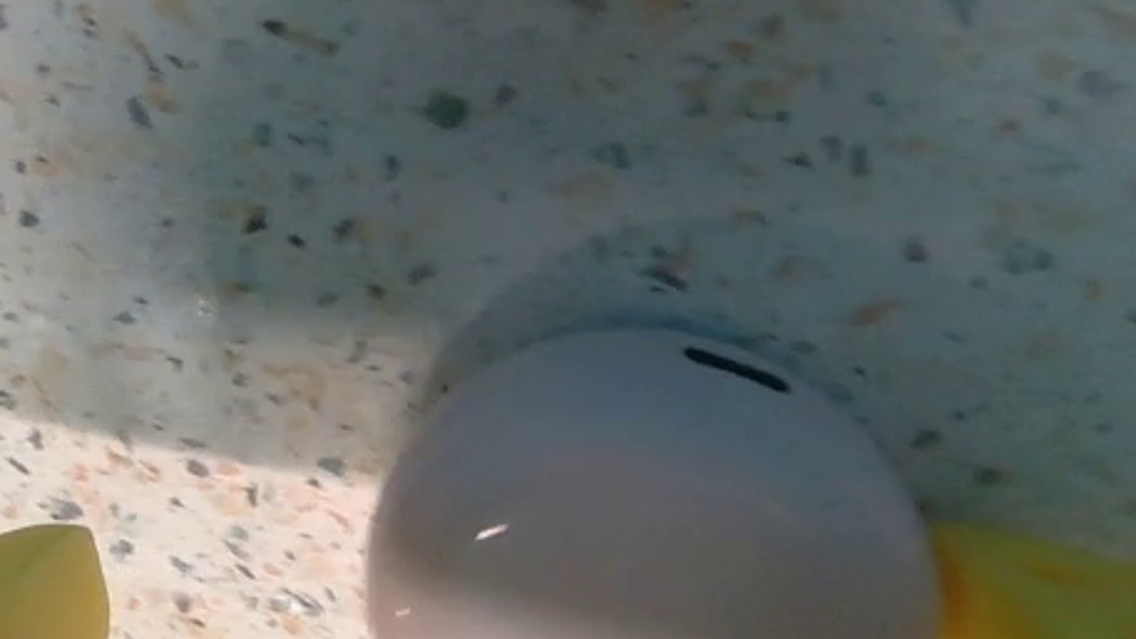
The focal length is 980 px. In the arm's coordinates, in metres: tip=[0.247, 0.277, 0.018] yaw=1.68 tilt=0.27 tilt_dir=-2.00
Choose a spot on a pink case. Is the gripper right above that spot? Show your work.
Pink case: pixel (652, 588)
Where the gripper would land: (495, 572)
Error right in the image ≈ 0.015 m
Error up in the image ≈ 0.008 m
Image right, in the arm's axes = (cos(yaw), sin(yaw)) = (cos(1.68), sin(1.68)) = (-0.109, 0.994)
Image up, in the arm's axes = (-sin(yaw), cos(yaw)) = (-0.994, -0.109)
Move = error right * image right + error up * image up = 0.015 * (-0.109, 0.994) + 0.008 * (-0.994, -0.109) = (-0.010, 0.014) m
Goal = tip + move = (0.247, 0.277) + (-0.010, 0.014) = (0.237, 0.291) m
Length of the move = sqrt((-0.010)^2 + 0.014^2) = 0.017 m
Lined up (within 0.02 m)? 0.017 < 0.02, so yes
